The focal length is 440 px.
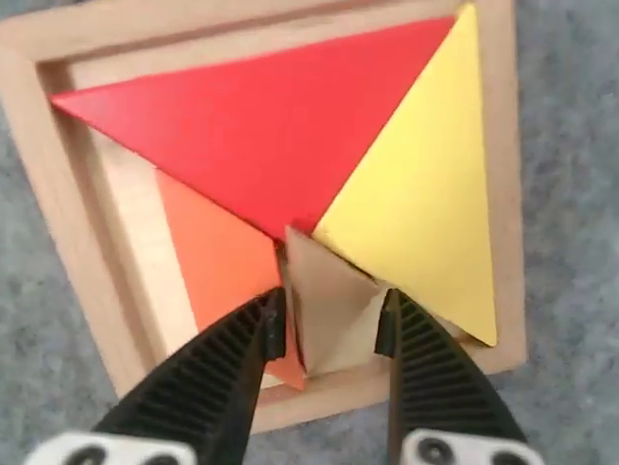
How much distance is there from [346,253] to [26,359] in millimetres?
97

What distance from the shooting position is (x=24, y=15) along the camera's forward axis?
0.345 feet

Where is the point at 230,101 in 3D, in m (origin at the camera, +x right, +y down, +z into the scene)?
(-0.019, -0.032, 0.108)

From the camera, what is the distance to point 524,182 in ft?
0.425

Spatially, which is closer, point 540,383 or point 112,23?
point 112,23

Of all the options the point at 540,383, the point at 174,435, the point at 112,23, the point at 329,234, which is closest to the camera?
the point at 174,435

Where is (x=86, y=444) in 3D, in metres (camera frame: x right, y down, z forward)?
(-0.035, 0.034, 0.071)

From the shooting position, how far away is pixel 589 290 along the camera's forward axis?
143 mm

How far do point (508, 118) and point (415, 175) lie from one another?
0.028 meters

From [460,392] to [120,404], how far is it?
65 mm

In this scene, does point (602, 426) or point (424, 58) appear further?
point (602, 426)

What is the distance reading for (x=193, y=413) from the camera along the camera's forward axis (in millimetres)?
83

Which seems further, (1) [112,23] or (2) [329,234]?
(2) [329,234]

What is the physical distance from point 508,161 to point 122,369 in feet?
0.392

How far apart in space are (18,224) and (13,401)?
5.6cm

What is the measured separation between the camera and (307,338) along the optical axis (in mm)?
127

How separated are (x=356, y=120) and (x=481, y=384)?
0.068m

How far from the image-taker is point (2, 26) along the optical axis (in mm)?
97

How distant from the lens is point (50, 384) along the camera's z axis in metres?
0.133

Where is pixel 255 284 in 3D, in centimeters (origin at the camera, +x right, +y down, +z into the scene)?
(-1.5, 1.5, 12.5)

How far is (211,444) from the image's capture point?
0.248ft

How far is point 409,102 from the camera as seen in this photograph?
4.45 inches

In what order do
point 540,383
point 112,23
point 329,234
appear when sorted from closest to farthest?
point 112,23
point 329,234
point 540,383
